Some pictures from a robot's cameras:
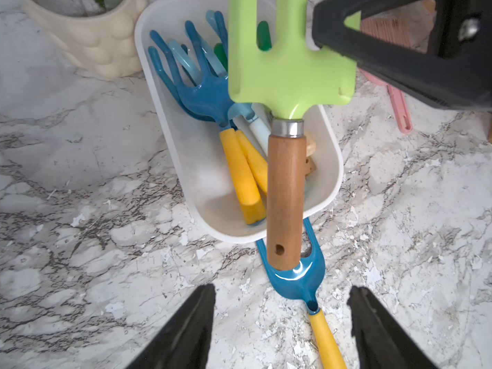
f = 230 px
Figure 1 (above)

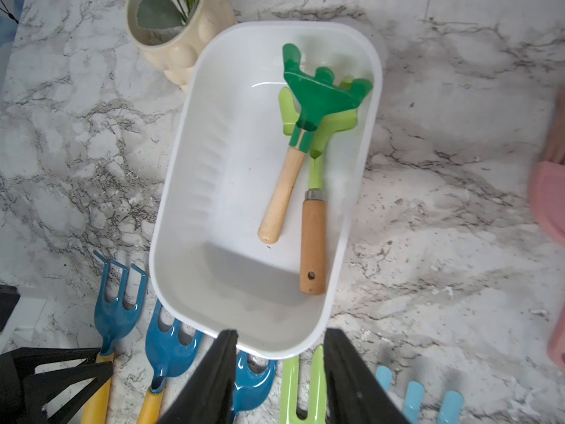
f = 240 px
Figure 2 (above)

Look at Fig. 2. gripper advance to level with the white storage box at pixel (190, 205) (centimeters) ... 15.9
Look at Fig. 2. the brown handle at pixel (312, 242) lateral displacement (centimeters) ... right 3.2
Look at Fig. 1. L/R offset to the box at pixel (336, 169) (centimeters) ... right 6.2
